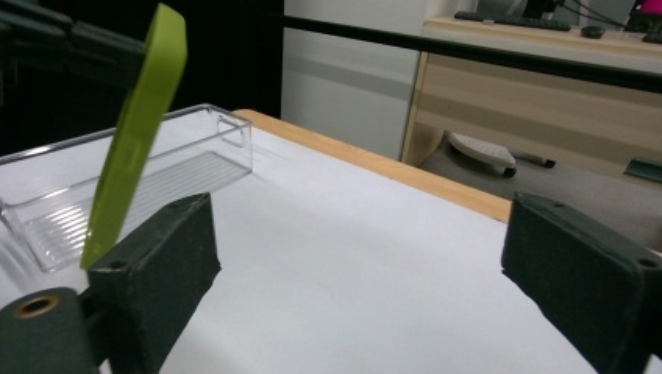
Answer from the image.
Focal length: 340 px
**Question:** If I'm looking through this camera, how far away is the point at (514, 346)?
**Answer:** 26.9 centimetres.

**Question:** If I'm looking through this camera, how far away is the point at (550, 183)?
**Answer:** 177.0 centimetres.

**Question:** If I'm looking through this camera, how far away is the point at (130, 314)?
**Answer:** 6.1 centimetres.

